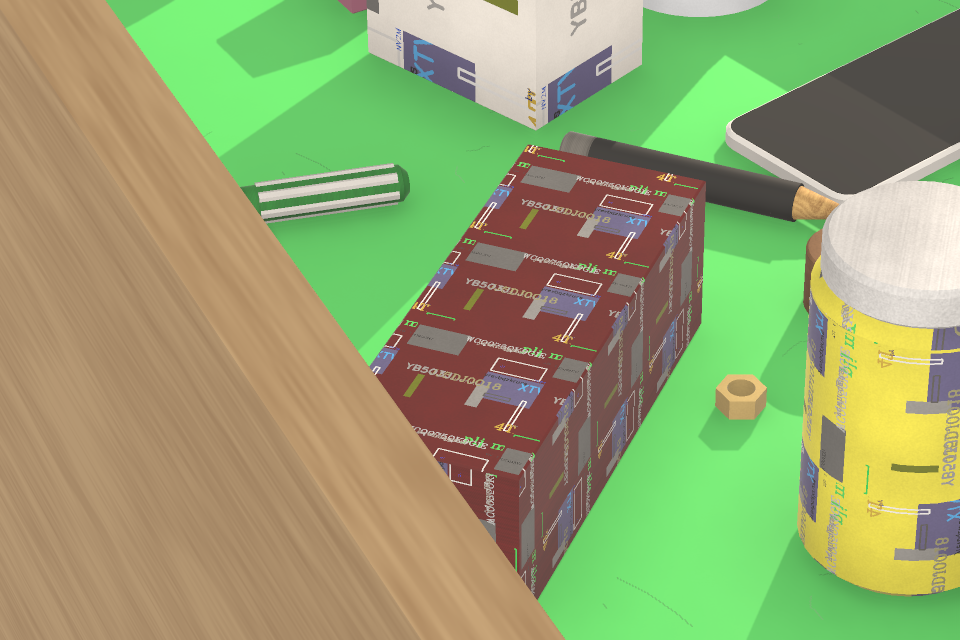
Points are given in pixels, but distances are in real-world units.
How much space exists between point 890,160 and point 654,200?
160 millimetres

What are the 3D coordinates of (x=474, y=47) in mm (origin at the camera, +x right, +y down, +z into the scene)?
(-2, -111, 1381)

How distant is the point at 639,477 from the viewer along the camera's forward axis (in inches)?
47.08

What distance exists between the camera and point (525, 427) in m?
1.114

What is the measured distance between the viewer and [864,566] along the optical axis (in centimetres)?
113.2

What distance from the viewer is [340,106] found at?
1.397 metres

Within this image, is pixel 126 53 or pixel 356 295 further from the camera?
pixel 356 295

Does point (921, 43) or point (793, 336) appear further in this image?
point (921, 43)

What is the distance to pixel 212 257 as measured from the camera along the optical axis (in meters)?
0.602

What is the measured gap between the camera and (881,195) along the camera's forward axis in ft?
3.642

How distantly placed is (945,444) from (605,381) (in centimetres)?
12.8

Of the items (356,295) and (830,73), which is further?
(830,73)

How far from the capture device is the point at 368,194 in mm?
1326

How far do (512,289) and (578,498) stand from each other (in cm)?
7.7

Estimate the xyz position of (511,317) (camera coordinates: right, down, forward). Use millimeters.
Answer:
(11, -1, 1164)

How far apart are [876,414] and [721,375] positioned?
155 millimetres

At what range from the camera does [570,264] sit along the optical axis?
1.189m

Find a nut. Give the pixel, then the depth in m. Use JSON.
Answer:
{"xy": [740, 397], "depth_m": 1.219}

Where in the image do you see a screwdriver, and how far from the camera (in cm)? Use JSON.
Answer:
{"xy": [329, 192], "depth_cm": 132.3}
